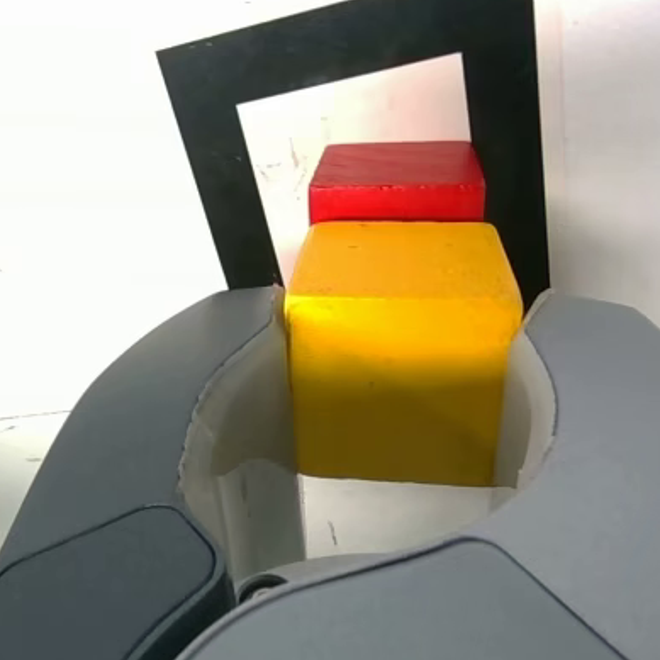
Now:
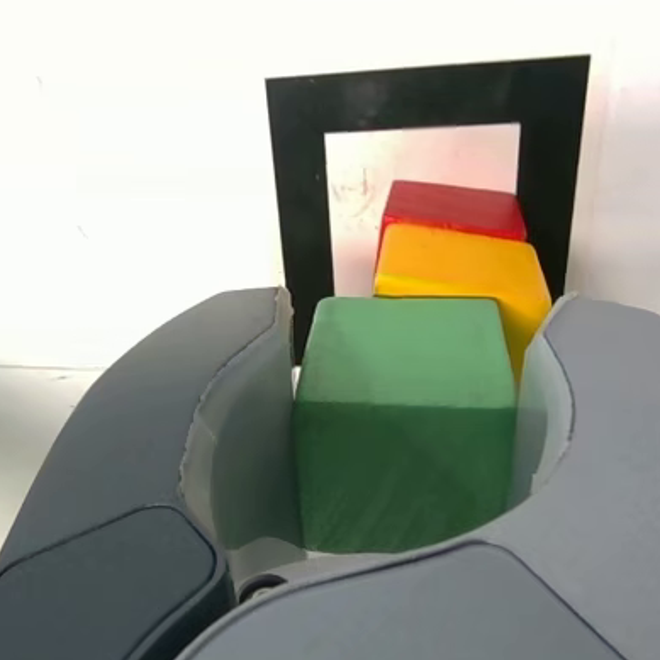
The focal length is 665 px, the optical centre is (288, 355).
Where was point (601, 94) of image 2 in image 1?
[551, 0]
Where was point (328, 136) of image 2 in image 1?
[240, 107]
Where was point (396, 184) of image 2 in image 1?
[328, 150]
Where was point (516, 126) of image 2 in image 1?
[457, 58]
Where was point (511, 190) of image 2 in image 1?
[465, 138]
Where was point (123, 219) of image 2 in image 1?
[34, 243]
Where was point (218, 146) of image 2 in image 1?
[119, 142]
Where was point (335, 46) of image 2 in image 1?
out of view
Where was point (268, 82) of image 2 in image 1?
[161, 54]
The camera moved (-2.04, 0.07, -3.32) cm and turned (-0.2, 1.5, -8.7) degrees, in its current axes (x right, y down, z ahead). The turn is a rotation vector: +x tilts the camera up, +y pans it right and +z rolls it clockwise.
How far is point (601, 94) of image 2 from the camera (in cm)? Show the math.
Same point in image 1: (551, 0)
Lens distortion: small
Without the rotation = (551, 0) rotated by (0.2, -1.5, 8.7) degrees = (582, 43)
Parallax in y = 43 - 94 = -51 px
Pixels from centre = 43 - 355 = -312 px
Depth = (focal length × move down - pixels from centre × move ahead) / parallax = (665 × 0.07 - (-312) × (-3.32)) / (-51) = (46.55 - 1035.84) / (-51) = -989.29 / (-51) = 19.4 cm
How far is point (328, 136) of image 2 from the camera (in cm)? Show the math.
Same point in image 1: (240, 107)
Lens distortion: small
Without the rotation = (240, 107) rotated by (0.2, -1.5, 8.7) degrees = (261, 98)
Parallax in x = 261 - 328 = -67 px
Pixels from centre = 261 - 288 = -27 px
Depth = (focal length × move right - pixels from centre × move ahead) / parallax = (665 × (-2.04) - (-27) × (-3.32)) / (-67) = (-1356.6 - 89.64) / (-67) = -1446.24 / (-67) = 21.6 cm
